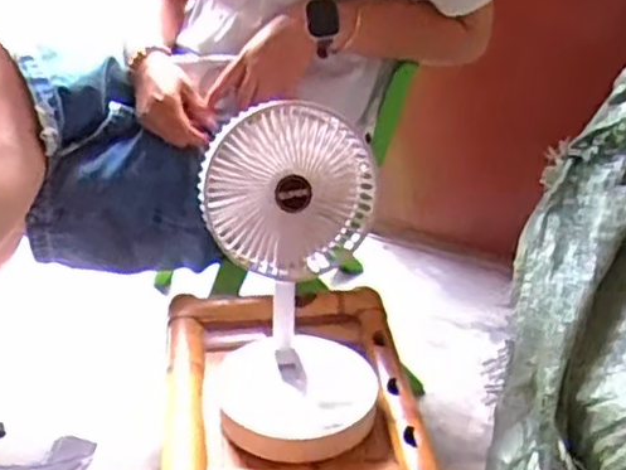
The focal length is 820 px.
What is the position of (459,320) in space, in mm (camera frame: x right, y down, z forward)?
(258, 152, 1451)

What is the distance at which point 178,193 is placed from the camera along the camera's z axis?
3.316 ft

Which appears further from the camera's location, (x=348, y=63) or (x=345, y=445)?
(x=348, y=63)

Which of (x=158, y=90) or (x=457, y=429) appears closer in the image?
(x=158, y=90)

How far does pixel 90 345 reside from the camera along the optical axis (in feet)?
4.951

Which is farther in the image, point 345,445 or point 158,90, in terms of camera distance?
point 158,90

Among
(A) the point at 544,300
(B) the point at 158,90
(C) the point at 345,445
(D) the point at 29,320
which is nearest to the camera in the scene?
(A) the point at 544,300

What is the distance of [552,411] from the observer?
63.4 centimetres

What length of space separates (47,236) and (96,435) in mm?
645

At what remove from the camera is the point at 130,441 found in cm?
157.6

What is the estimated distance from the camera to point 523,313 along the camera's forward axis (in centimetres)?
71.2

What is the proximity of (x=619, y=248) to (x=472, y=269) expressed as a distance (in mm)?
914

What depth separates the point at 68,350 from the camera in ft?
4.914

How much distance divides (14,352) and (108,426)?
0.236m

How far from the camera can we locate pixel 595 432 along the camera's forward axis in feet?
2.054

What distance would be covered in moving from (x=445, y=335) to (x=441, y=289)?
0.441ft

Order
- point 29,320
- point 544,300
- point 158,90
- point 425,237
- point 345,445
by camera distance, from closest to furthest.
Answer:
1. point 544,300
2. point 345,445
3. point 158,90
4. point 29,320
5. point 425,237

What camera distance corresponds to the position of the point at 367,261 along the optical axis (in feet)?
5.290

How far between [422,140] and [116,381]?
0.728 metres

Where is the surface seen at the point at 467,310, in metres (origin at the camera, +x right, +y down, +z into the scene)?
(0.278, 0.137, 1.479)

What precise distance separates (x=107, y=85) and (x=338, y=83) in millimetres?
288

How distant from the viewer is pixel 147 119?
1.017 m

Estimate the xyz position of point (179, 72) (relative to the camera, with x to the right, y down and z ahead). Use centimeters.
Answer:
(-16.6, -20.1, 103.0)
